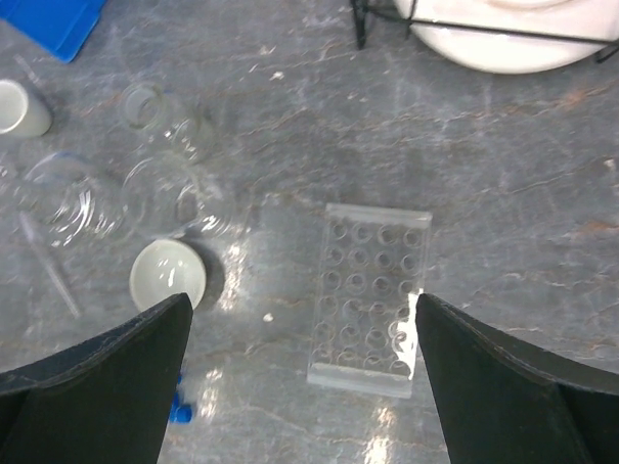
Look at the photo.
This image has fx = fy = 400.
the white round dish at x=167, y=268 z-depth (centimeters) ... 32.8
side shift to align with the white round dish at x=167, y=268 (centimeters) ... left 11.2
